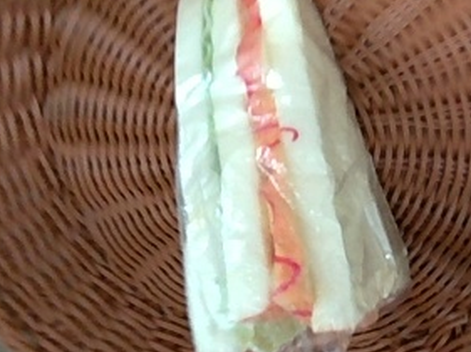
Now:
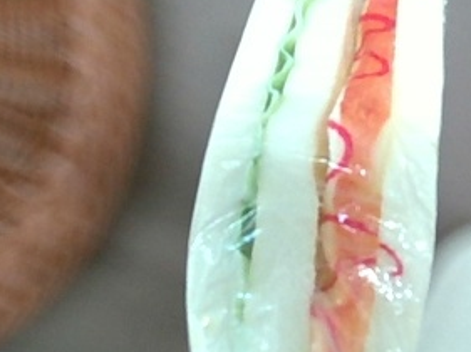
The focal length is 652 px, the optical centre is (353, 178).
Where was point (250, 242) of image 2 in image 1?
moved
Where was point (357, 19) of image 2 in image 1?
moved
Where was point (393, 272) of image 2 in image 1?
moved
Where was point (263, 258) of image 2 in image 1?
moved
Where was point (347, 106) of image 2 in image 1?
moved
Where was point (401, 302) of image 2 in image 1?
moved
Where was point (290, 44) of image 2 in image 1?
moved
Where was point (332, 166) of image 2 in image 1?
moved
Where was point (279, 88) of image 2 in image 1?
moved
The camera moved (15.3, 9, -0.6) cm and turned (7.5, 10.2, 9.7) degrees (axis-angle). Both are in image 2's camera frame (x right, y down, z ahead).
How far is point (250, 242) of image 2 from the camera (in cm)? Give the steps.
In image 1: it moved, so can't triangulate
Estimated depth ≈ 11.6 cm
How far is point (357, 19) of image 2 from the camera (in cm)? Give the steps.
In image 1: it moved, so can't triangulate
Estimated depth ≈ 14.5 cm
